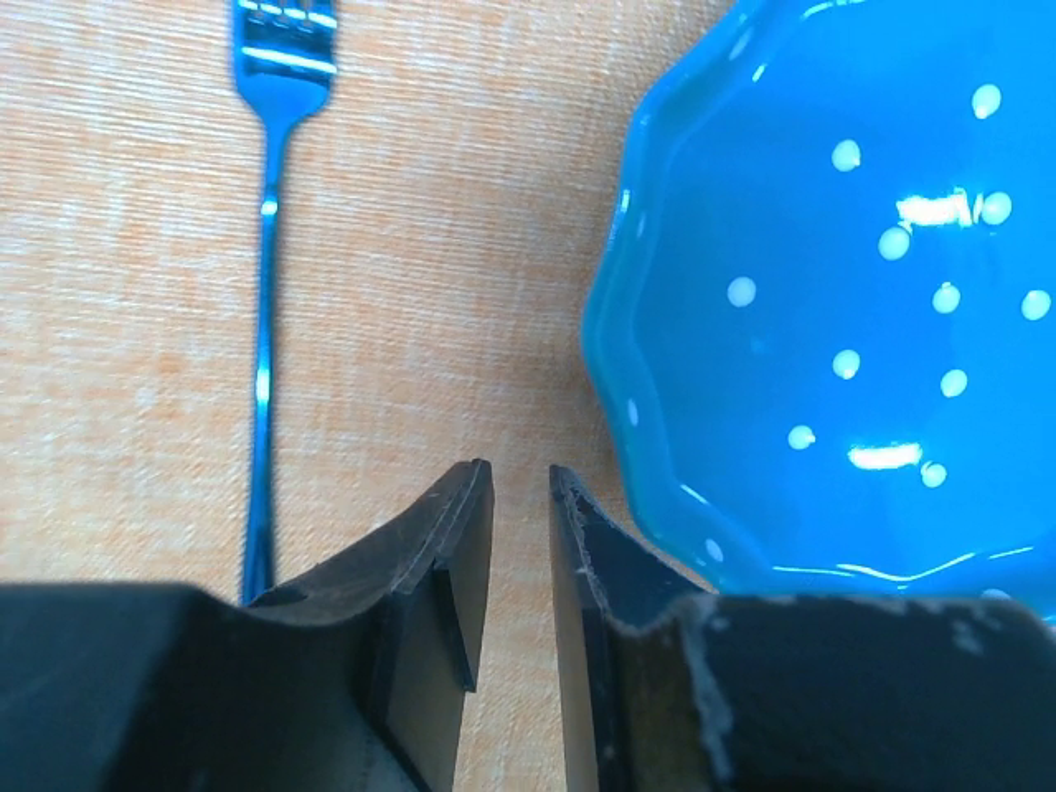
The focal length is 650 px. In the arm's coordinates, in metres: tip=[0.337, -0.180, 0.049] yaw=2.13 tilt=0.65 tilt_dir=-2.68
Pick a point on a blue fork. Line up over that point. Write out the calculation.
Blue fork: at (266, 297)
Where the gripper would land: (511, 433)
Gap right in the image ≈ -0.063 m
Gap up in the image ≈ 0.037 m
Image right, in the arm's axes = (cos(yaw), sin(yaw)) = (cos(2.13), sin(2.13)) = (-0.531, 0.848)
Image up, in the arm's axes = (-sin(yaw), cos(yaw)) = (-0.848, -0.531)
Move = gap right × image right + gap up × image up = -0.063 × (-0.531, 0.848) + 0.037 × (-0.848, -0.531) = (0.002, -0.073) m
Goal = tip + move = (0.337, -0.180) + (0.002, -0.073) = (0.339, -0.253) m
Length of the move = √(0.002² + (-0.073)²) = 0.073 m
Lined up before the move (within 0.02 m)? 0.073 ≥ 0.02, so no
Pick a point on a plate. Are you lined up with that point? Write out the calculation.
Plate: at (827, 281)
Where the gripper would land: (511, 433)
Gap right in the image ≈ 0.084 m
Gap up in the image ≈ 0.042 m
Image right, in the arm's axes = (cos(yaw), sin(yaw)) = (cos(2.13), sin(2.13)) = (-0.531, 0.848)
Image up, in the arm's axes = (-sin(yaw), cos(yaw)) = (-0.848, -0.531)
Move = gap right × image right + gap up × image up = 0.084 × (-0.531, 0.848) + 0.042 × (-0.848, -0.531) = (-0.080, 0.049) m
Goal = tip + move = (0.337, -0.180) + (-0.080, 0.049) = (0.257, -0.131) m
Length of the move = √((-0.080)² + 0.049²) = 0.094 m
Lined up (within 0.02 m)? 0.094 ≥ 0.02, so no
